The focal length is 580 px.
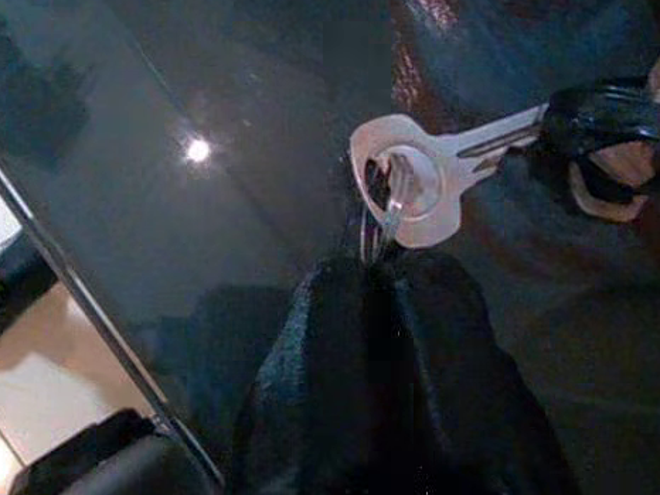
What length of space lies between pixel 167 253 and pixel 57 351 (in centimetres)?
67.3

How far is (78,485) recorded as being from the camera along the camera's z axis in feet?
0.828

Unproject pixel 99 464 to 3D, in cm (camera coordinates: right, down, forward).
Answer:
(-11.5, 10.9, 28.8)

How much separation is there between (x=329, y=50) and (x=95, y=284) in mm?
73

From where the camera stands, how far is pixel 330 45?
13.0cm

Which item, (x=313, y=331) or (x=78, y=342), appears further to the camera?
(x=78, y=342)

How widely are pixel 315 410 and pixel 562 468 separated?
0.092 ft

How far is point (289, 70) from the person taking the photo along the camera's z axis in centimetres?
12.6

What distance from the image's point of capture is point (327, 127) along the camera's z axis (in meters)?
0.125

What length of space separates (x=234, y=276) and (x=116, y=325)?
22 millimetres

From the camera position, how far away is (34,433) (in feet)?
2.218

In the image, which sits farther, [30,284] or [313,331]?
[30,284]

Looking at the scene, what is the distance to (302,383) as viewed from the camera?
0.066 metres

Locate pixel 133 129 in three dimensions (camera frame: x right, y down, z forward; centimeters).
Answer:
(-3.8, -2.3, 11.0)

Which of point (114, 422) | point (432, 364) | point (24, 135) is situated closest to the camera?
point (432, 364)

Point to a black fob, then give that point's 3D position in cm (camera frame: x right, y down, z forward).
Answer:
[606,140], at (5.5, -2.1, 11.2)

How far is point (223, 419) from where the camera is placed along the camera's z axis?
3.71 inches

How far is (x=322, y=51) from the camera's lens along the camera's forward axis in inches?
5.09
